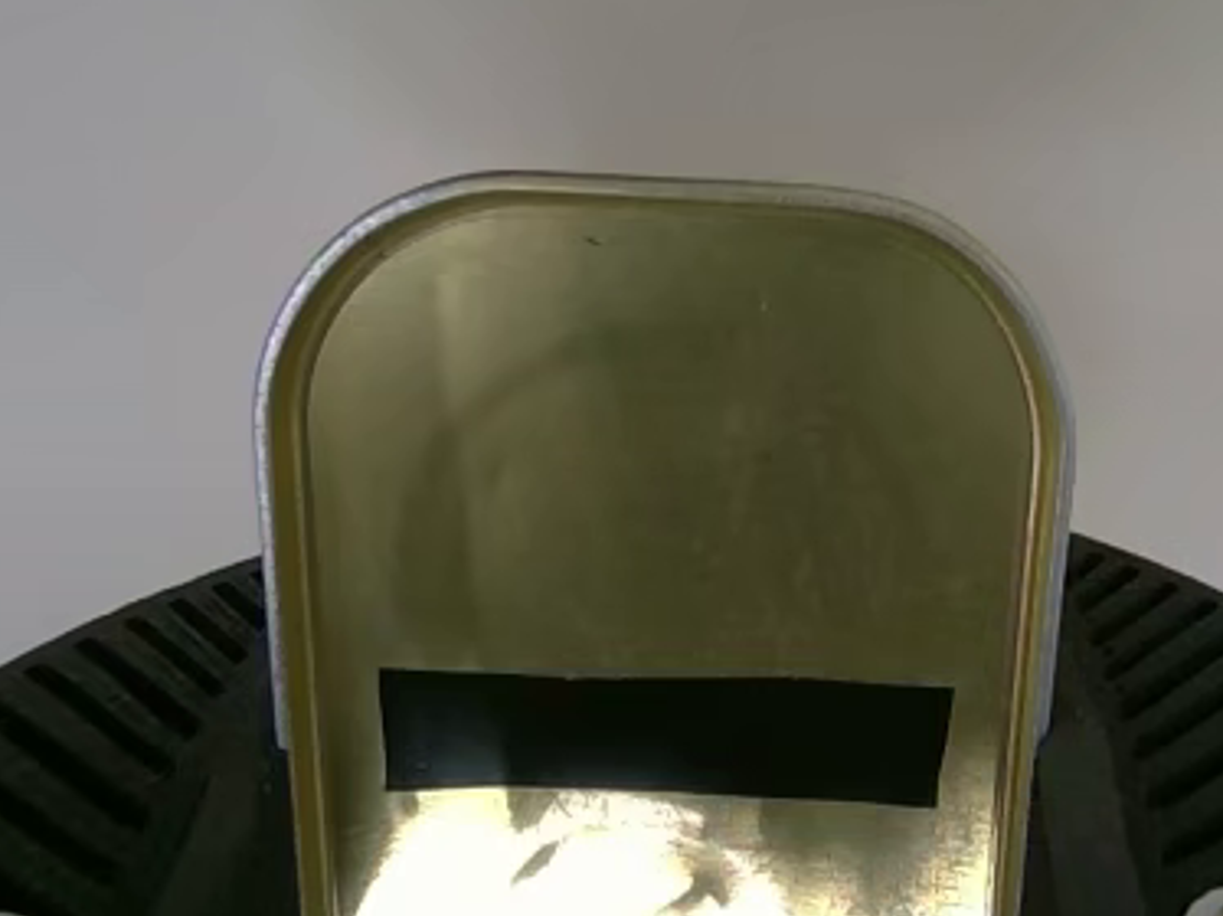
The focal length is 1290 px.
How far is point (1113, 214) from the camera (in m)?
0.193
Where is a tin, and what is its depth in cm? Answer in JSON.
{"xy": [658, 453], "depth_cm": 8.7}
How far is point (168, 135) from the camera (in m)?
0.184
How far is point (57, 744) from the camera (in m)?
0.085
